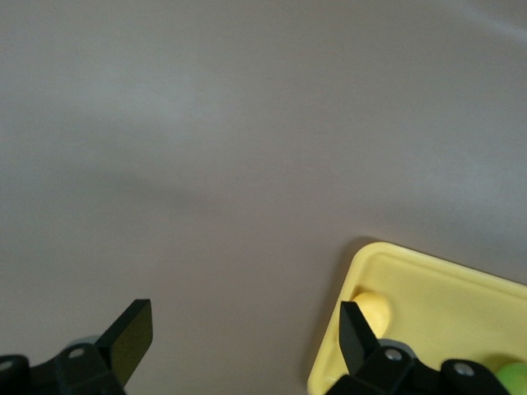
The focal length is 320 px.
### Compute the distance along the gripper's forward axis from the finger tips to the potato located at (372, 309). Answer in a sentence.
The approach depth from the fingertips to the potato located at (372, 309) is about 271 mm.

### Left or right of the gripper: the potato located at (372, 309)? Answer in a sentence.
To grasp the potato located at (372, 309), the jaws have to slide right.

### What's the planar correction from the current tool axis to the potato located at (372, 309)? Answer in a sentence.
In the gripper's own frame, pointing the fingers straight at the potato located at (372, 309) calls for a shift of 159 mm right and 114 mm down.

